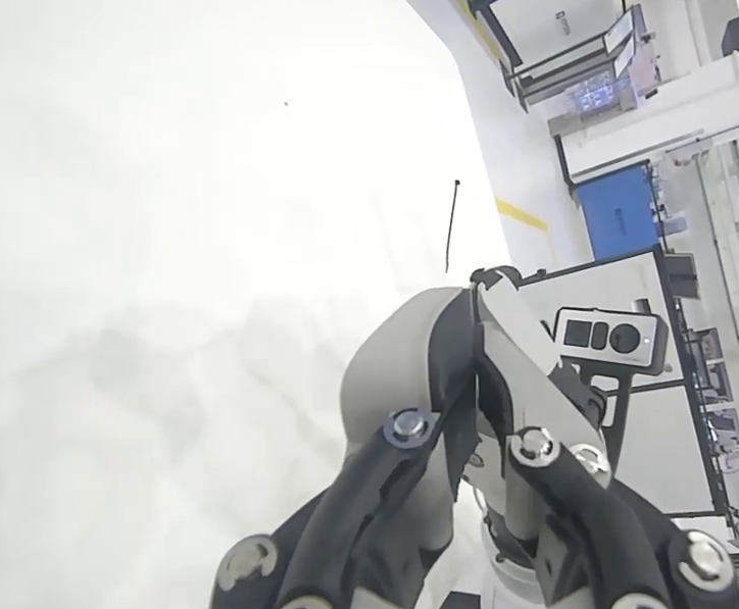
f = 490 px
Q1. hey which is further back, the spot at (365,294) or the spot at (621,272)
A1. the spot at (621,272)

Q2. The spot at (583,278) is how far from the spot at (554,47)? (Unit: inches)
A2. 119.3in

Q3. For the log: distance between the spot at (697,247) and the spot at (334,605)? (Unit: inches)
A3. 188.1in

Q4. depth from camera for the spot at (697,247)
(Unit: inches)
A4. 146.2in

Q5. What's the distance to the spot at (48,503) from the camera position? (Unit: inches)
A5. 6.8in

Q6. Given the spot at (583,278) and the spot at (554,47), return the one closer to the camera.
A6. the spot at (583,278)

